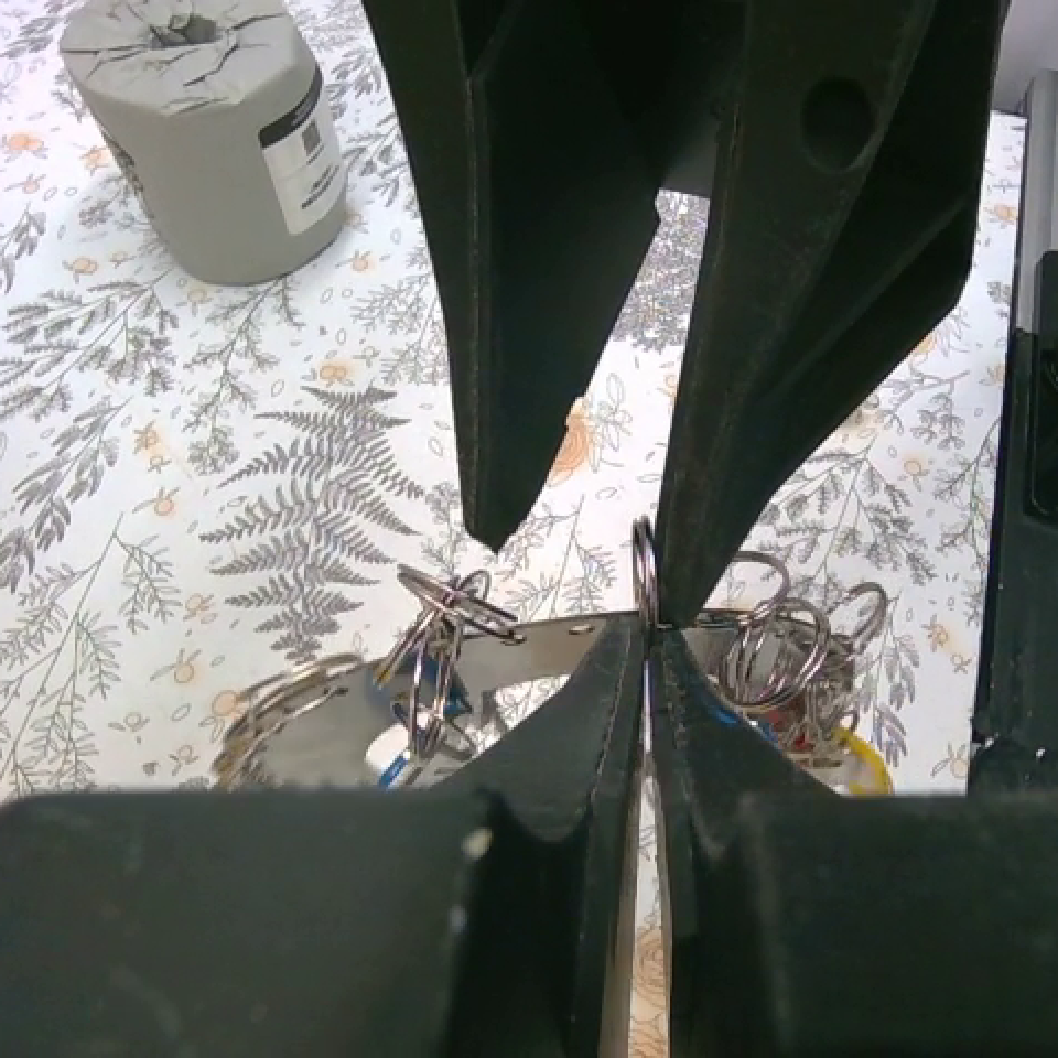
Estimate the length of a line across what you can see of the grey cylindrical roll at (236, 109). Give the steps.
Real size ~ 10.7 cm
Endpoints: (125, 171), (316, 66)
Apparent size = sqrt((316 - 125)**2 + (171 - 66)**2) = 218 px
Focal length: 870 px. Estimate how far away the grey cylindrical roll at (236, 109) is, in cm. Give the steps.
Depth = focal length * real size / apparent size = 870 * 10.7 / 218 = 42.7 cm
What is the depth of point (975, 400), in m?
0.49
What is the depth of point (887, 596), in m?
0.43
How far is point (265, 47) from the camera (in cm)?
41.2
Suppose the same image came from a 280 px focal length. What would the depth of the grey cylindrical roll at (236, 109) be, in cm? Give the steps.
Depth = focal length * real size / apparent size = 280 * 10.7 / 218 = 13.7 cm
